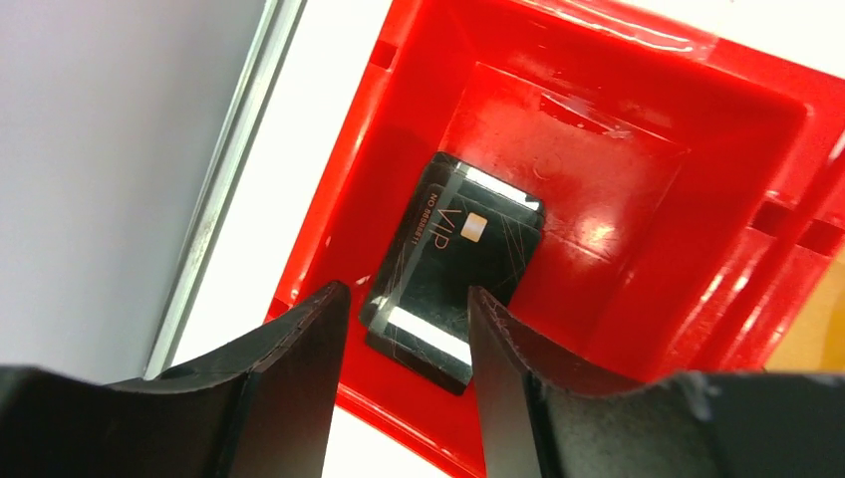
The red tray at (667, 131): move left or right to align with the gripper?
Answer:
left
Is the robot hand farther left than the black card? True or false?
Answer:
true
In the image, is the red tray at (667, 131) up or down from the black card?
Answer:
up
